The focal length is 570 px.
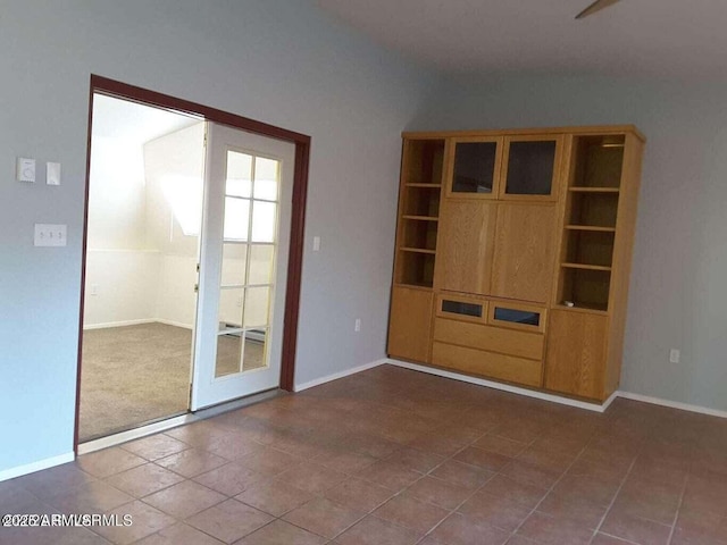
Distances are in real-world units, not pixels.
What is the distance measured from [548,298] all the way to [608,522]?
2.14m

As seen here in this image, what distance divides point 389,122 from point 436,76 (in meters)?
0.85

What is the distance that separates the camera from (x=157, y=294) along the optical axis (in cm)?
676

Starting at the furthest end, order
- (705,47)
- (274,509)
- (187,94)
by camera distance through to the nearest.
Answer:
1. (705,47)
2. (187,94)
3. (274,509)

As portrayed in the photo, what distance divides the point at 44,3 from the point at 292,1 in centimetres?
167

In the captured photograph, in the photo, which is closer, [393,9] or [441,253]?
[393,9]

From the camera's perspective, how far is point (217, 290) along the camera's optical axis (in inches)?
146

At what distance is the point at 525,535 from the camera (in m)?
2.48

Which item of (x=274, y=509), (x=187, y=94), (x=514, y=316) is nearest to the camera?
(x=274, y=509)

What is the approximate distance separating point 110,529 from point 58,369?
880mm

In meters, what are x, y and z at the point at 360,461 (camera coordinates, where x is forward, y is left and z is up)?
(3.12, 0.02, -1.03)

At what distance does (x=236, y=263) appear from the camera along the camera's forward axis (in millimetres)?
3846

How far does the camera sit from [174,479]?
2760 mm

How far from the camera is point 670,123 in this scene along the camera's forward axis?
456cm

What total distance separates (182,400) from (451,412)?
1.89 meters

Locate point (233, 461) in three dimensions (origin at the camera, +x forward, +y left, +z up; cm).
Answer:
(301, 68, -99)

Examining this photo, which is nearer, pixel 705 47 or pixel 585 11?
pixel 585 11

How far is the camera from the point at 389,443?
3.42 meters

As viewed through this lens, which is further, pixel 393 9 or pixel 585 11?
pixel 393 9

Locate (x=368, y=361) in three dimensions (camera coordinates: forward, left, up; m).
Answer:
(5.14, -0.05, -0.80)

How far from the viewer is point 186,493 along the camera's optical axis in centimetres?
263

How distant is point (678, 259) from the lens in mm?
4566

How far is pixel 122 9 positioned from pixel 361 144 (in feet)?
7.23
